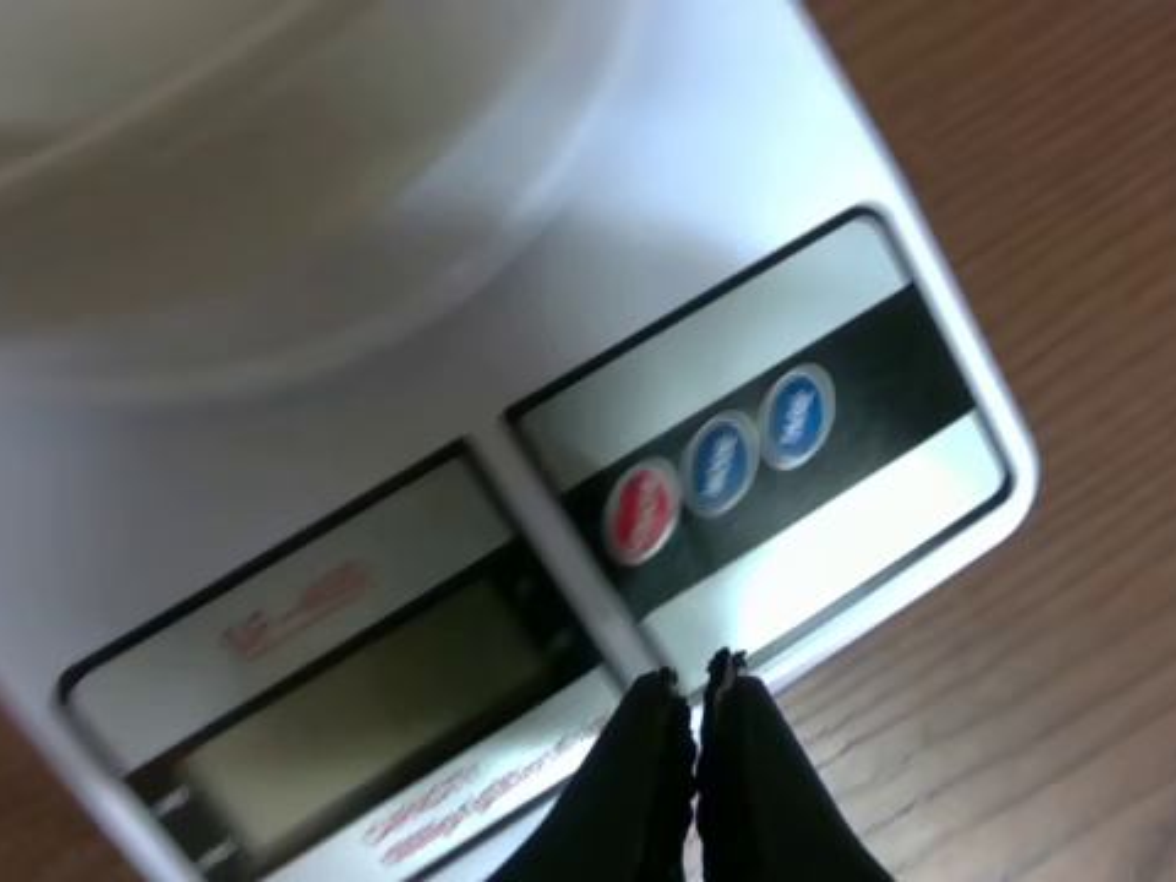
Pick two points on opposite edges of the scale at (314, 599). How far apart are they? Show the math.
Physical size ≈ 15.2 cm
Opposite edges: (17, 720), (939, 253)
Size in the image = √((939 − 17)² + (720 − 253)²) = 1034 px
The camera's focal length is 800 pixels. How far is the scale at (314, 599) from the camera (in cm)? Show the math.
Distance from the camera = focal length × physical size ÷ size in the image = 800 × 15.2 ÷ 1034 = 11.8 cm
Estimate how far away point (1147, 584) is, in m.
0.152
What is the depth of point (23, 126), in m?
0.104
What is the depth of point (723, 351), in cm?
12.4
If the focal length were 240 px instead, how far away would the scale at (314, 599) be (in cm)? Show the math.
Distance from the camera = focal length × physical size ÷ size in the image = 240 × 15.2 ÷ 1034 = 3.5 cm
